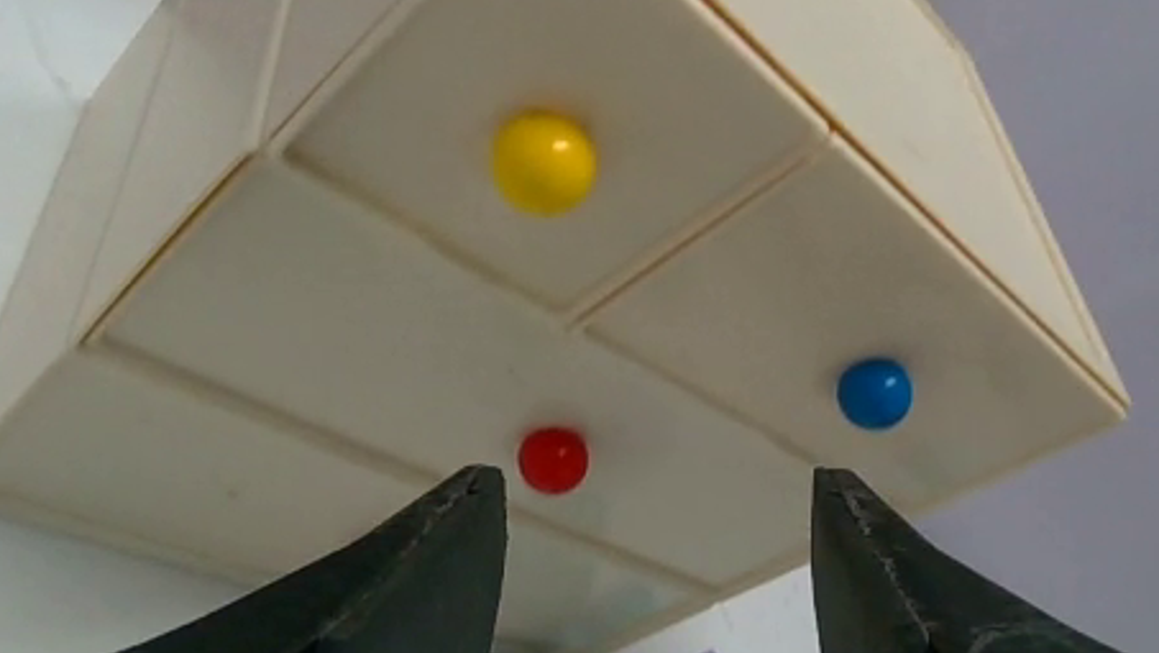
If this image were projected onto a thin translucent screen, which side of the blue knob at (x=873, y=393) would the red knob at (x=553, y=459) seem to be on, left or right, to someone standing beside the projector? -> left
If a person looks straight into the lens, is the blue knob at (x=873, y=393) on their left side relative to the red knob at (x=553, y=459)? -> yes
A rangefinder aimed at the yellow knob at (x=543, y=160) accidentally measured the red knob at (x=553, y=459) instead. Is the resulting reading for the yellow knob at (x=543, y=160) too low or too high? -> too high
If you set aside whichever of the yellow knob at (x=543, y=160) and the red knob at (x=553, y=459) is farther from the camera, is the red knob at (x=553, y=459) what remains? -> no
